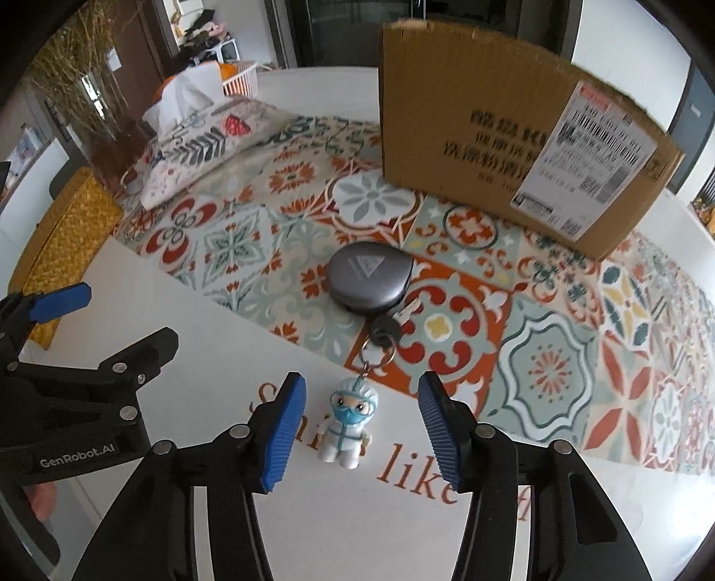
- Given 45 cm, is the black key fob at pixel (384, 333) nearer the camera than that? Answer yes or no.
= yes
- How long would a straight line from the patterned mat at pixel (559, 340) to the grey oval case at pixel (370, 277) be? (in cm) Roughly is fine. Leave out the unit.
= 15
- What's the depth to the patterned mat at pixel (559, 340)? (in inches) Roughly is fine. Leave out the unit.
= 7
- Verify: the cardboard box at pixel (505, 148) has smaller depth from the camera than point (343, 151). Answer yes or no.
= yes
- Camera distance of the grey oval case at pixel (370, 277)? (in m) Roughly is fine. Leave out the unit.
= 0.17
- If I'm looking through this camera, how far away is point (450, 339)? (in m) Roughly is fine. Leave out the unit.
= 0.18
